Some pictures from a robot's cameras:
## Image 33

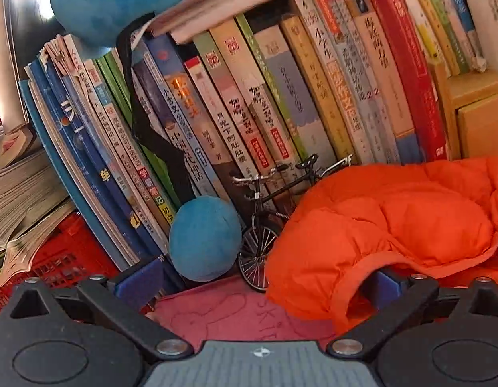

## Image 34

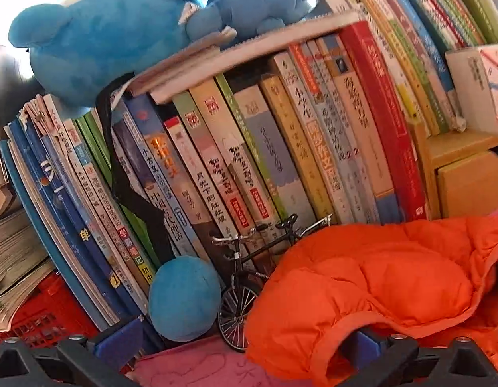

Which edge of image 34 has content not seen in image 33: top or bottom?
top
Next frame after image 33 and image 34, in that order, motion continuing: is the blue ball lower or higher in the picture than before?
lower
